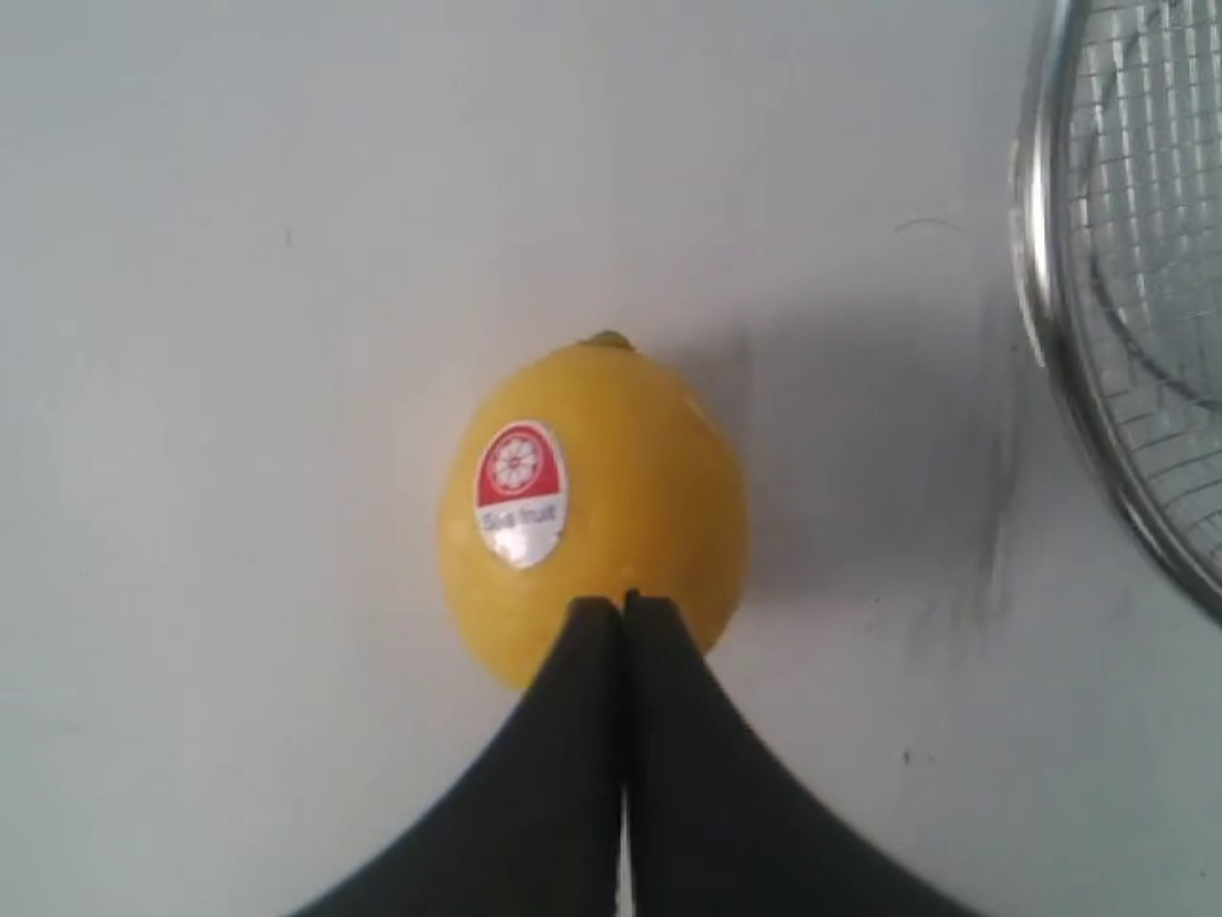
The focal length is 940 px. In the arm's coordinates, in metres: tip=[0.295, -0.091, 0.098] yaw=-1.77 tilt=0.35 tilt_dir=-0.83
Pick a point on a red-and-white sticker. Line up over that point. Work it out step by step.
Red-and-white sticker: at (520, 493)
Spot straight below the gripper: (579, 603)
Offset right in the picture ≈ -0.008 m
Offset up in the picture ≈ 0.017 m
Picture right, in the arm's axes = (cos(yaw), sin(yaw)) = (cos(-1.77), sin(-1.77)) = (-0.198, -0.980)
Picture up, in the arm's axes = (-sin(yaw), cos(yaw)) = (0.980, -0.198)
Move = offset right × picture right + offset up × picture up = -0.008 × (-0.198, -0.980) + 0.017 × (0.980, -0.198) = (0.018, 0.004) m
New position = tip + move = (0.295, -0.091) + (0.018, 0.004) = (0.313, -0.087) m
Distance to move = √(0.018² + 0.004²) = 0.018 m
Lined up before the move (within 0.02 m)? 0.018 < 0.02, so yes
